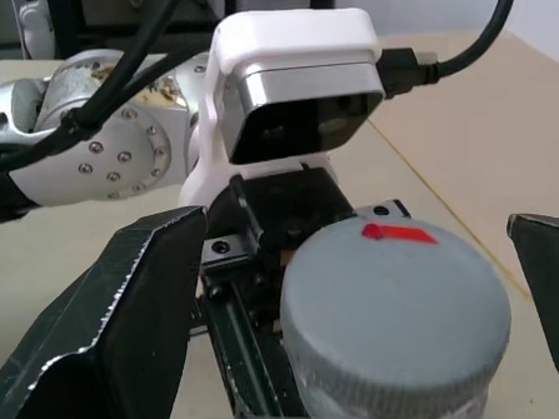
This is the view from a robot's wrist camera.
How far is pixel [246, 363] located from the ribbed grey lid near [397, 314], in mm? 64mm
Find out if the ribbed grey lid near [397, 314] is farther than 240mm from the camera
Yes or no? no
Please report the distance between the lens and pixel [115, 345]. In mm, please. 63mm
